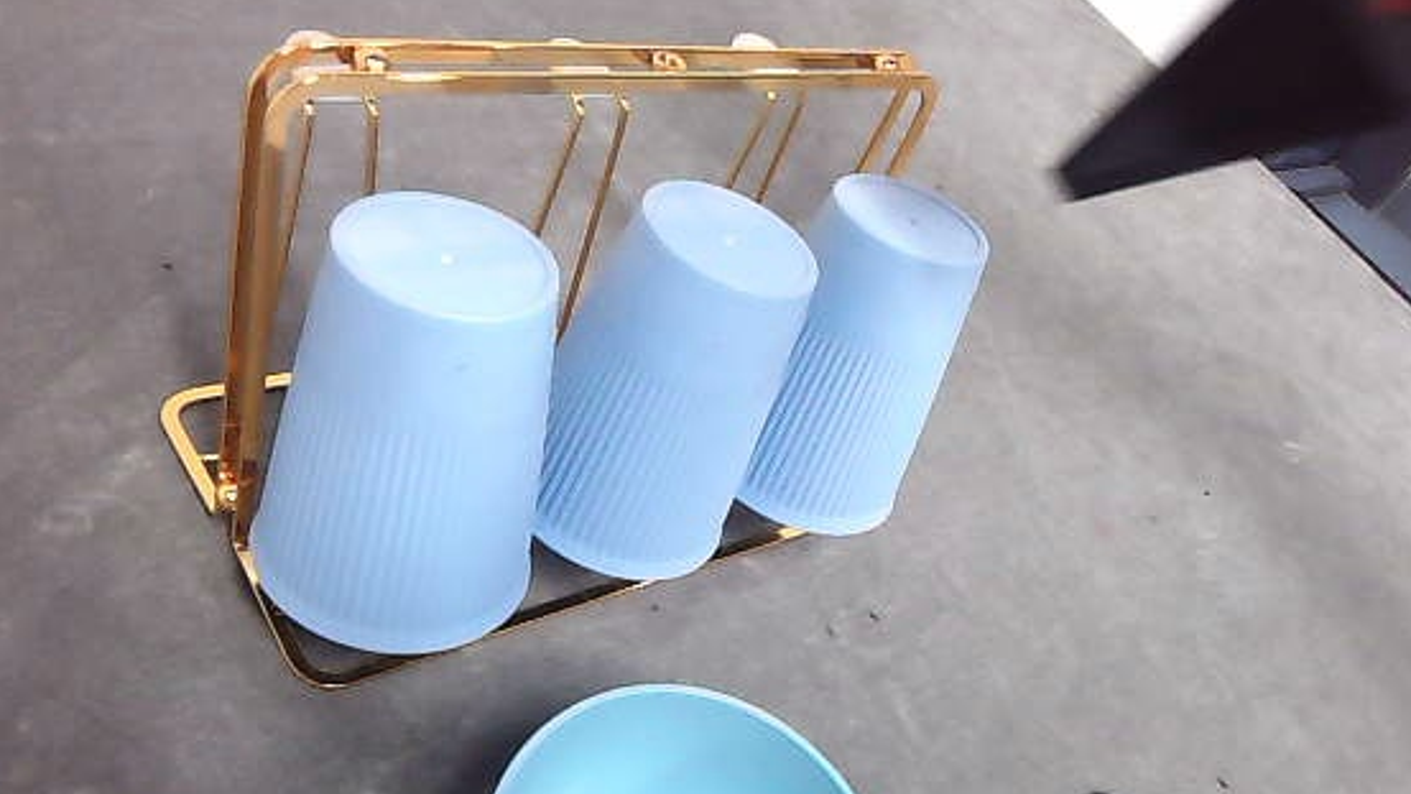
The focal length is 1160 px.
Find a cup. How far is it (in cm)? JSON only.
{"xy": [394, 519], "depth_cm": 29.9}
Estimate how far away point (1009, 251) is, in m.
0.697
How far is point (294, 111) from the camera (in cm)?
27.1
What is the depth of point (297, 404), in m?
0.292
